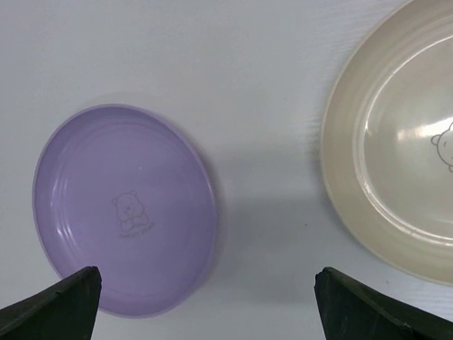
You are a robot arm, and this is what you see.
How much more forward travel do the fingers need to be level with the cream plate at (412,138)?
Answer: The axial distance from the jaws to the cream plate at (412,138) is 12.9cm.
Relative to the gripper, how far over to the left or right is the cream plate at (412,138)?
Answer: The lateral offset of the cream plate at (412,138) from the gripper fingertips is 14.6cm right.
In which lateral direction, left or right, does the purple plate at (124,198) sit relative to the gripper?
Answer: The purple plate at (124,198) is positioned to the gripper's left.
Forward distance along the approach axis, fingertips to the purple plate at (124,198)?
Answer: The fingertips would draw even with the purple plate at (124,198) after a forward move of 16.6cm.
